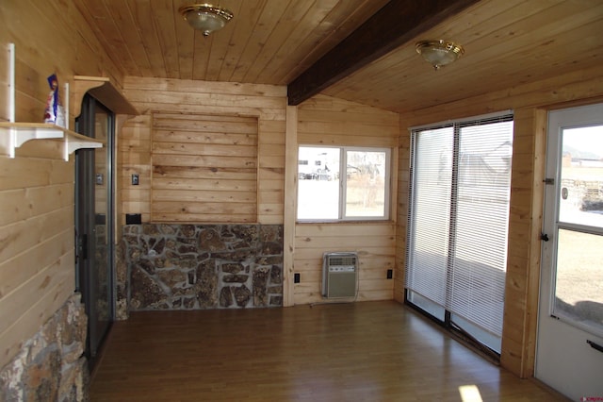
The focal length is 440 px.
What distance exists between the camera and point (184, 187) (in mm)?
4738

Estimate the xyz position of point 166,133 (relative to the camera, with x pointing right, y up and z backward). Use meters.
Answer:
(-1.44, 0.72, -4.68)

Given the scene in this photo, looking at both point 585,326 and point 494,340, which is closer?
point 585,326

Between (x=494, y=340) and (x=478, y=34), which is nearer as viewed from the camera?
(x=478, y=34)

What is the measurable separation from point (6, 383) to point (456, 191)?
380 centimetres

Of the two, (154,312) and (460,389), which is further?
(154,312)

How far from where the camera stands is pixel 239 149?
4.84 metres

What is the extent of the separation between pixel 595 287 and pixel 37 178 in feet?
10.9

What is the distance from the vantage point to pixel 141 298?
4.66m

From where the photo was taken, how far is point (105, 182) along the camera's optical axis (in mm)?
3898

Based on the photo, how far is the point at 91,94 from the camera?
10.3 ft

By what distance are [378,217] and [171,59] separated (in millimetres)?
2921

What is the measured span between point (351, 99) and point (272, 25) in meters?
2.26

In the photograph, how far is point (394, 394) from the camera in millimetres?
3102

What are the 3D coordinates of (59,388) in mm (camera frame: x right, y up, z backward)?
(-1204, -932, -2193)

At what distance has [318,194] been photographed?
16.9 feet

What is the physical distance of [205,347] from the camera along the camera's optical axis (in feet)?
12.5

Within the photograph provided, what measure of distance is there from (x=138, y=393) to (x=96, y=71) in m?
2.29

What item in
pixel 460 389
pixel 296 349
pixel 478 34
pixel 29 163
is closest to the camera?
pixel 29 163

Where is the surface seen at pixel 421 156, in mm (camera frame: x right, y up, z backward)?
(1336, 498, -4898)

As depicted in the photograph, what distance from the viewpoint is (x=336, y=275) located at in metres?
5.02

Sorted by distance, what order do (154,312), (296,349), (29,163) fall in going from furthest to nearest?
1. (154,312)
2. (296,349)
3. (29,163)

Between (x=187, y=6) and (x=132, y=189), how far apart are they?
260 cm
